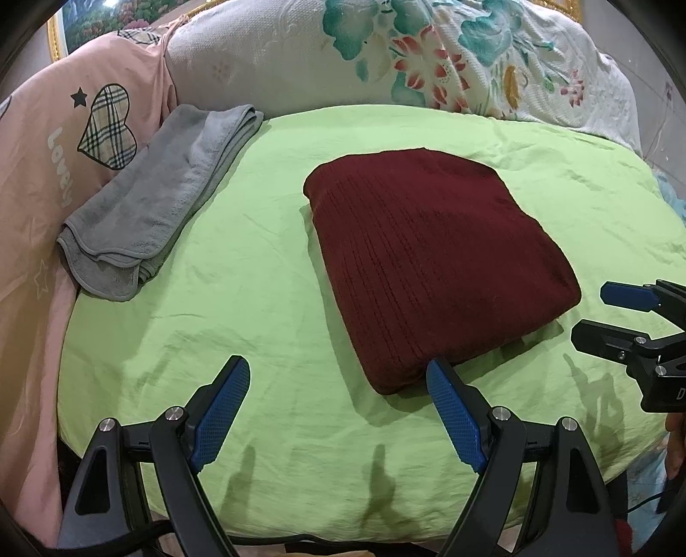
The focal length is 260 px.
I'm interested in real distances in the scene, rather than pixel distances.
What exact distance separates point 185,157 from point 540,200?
0.661m

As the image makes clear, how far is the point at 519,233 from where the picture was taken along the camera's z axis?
210 millimetres

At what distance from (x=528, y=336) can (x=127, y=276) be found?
0.483 meters

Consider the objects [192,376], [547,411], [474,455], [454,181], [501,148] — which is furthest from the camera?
[501,148]

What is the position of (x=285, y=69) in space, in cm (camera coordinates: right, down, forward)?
(-12.0, -49.6, 44.2)

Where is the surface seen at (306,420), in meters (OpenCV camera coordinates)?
(-0.025, 0.104, 0.188)

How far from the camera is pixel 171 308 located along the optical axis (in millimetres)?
272

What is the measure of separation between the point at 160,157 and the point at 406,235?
1.877ft

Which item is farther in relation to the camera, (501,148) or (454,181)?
(501,148)

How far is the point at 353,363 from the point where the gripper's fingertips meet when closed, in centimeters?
8.9

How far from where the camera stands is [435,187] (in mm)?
240

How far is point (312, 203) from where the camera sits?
0.294 m

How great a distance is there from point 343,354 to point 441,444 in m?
0.111

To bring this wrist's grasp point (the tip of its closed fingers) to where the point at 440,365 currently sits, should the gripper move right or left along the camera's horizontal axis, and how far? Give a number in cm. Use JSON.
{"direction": "right", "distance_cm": 4.6}

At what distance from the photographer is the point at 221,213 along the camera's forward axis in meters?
0.374

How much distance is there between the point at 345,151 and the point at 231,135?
23.8cm

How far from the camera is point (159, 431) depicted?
61mm

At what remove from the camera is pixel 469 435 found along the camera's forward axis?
7.0 centimetres

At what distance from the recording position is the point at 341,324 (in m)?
0.238

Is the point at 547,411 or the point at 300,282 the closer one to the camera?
the point at 547,411

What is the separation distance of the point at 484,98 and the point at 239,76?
0.590 metres

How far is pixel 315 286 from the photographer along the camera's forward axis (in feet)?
0.875

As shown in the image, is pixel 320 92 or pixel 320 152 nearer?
pixel 320 152

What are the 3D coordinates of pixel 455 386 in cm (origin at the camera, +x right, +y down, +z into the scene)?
(4.5, 3.9, 9.1)

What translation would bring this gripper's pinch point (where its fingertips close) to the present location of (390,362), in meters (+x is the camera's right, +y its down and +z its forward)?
(0.032, 0.011, 0.024)

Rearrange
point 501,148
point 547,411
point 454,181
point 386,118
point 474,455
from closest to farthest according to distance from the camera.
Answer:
point 474,455 → point 547,411 → point 454,181 → point 501,148 → point 386,118

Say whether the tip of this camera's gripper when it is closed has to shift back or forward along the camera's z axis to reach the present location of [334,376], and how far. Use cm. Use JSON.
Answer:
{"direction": "forward", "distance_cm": 7.8}
